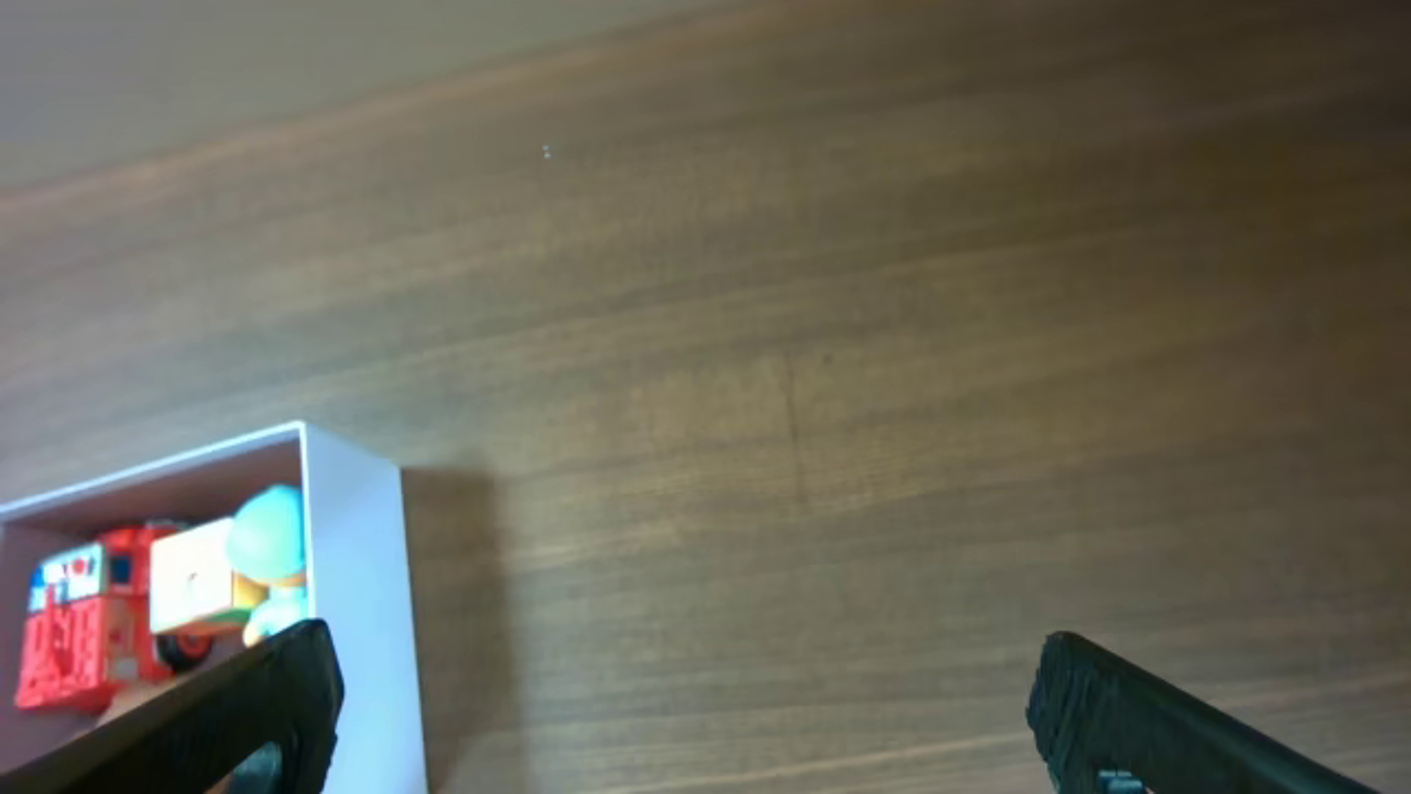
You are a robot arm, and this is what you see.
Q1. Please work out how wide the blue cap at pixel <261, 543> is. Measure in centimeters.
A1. about 3.7 cm

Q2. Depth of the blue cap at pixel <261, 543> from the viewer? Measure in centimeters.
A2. about 34.7 cm

